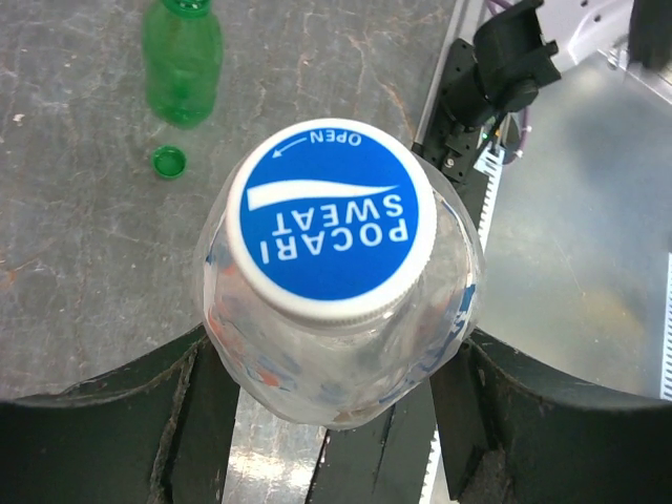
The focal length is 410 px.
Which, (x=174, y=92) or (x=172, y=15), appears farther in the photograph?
(x=174, y=92)

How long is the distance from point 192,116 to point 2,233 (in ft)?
0.591

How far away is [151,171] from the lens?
376mm

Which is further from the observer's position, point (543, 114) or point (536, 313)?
point (543, 114)

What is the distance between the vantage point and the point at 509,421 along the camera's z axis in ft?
0.244

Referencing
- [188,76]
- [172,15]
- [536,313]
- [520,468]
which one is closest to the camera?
[520,468]

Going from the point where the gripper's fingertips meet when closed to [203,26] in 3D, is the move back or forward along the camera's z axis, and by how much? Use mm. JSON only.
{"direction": "forward", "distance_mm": 132}

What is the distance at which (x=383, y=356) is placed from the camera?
7.6cm

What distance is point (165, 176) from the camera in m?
0.372

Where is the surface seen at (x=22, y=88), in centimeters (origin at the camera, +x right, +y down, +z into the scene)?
(-27.4, -14.1, 34.9)

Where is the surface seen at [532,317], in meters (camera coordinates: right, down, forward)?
(0.238, 0.080, 0.510)

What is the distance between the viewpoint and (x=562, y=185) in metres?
0.574

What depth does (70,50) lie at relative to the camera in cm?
36.8

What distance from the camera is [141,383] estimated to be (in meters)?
0.075

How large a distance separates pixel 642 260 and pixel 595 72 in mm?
307

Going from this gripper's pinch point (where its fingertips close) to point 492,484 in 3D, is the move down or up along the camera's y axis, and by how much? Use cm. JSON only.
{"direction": "down", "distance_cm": 2.7}

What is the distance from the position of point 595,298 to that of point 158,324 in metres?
0.546

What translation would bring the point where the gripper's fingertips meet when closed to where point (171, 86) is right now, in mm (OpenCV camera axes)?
(-132, -151, 172)

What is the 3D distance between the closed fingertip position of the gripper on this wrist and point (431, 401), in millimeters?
333

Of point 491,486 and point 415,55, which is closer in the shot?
point 491,486

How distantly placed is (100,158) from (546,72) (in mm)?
424

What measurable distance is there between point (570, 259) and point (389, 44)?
37.0 cm

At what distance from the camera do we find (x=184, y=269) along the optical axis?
371 millimetres

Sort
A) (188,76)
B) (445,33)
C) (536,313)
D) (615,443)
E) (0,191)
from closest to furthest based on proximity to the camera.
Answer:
(615,443) < (188,76) < (0,191) < (536,313) < (445,33)

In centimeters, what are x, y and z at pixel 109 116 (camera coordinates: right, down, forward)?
(-21.2, -12.5, 37.1)

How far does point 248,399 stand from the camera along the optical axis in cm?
37.3

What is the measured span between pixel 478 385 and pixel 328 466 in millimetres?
344
